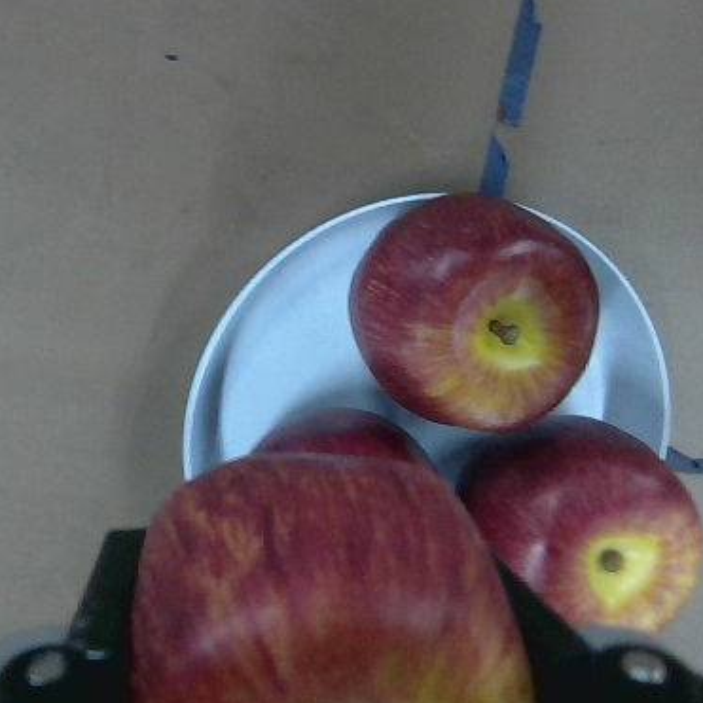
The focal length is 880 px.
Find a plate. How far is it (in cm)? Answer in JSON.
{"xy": [273, 353], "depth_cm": 32.9}
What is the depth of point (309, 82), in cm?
32.0
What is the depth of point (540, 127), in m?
0.330
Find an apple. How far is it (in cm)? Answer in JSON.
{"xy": [330, 601], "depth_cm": 11.2}
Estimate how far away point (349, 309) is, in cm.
29.6
